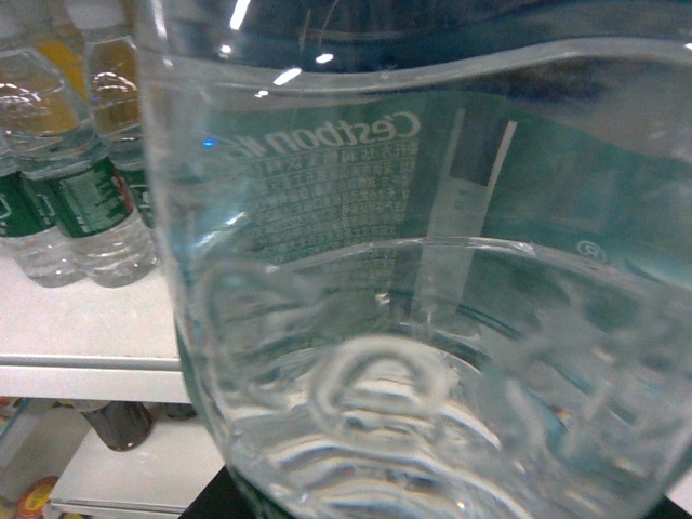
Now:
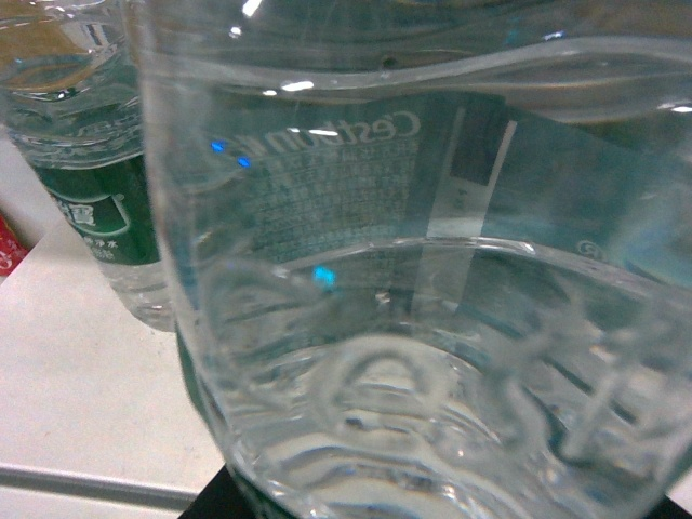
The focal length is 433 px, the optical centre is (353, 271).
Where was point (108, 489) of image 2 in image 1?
[5, 358]
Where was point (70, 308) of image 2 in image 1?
[6, 280]
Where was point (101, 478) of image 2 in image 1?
[2, 353]
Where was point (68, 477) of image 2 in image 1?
out of view
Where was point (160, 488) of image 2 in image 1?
[33, 355]
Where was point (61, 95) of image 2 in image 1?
out of view
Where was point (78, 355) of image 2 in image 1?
[5, 302]
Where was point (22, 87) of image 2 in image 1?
out of view
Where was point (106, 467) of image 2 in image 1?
[6, 349]
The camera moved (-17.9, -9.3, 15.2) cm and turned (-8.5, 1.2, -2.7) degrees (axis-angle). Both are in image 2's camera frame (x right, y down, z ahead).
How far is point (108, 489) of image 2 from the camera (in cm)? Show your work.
Same point in image 1: (5, 358)
Lens distortion: small
Corrected for the turn = (5, 358) rotated by (8.5, -1.2, 2.7) degrees = (-7, 277)
Parallax in y = 277 - 489 = -212 px
Pixels from centre = 277 - 271 = 6 px
Depth = (focal length * move down - pixels from centre * move ahead) / parallax = (433 * (-9.3) - 6 * 15.2) / (-212) = (-4026.9 - 91.2) / (-212) = -4118.1 / (-212) = 19.4 cm
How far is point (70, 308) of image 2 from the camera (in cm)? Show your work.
Same point in image 1: (6, 280)
Lens distortion: small
Corrected for the turn = (6, 280) rotated by (8.5, -1.2, 2.7) degrees = (-12, 198)
Parallax in y = 198 - 308 = -110 px
Pixels from centre = 198 - 271 = -73 px
Depth = (focal length * move down - pixels from centre * move ahead) / parallax = (433 * (-9.3) - (-73) * 15.2) / (-110) = (-4026.9 - (-1109.6)) / (-110) = -2917.3 / (-110) = 26.5 cm
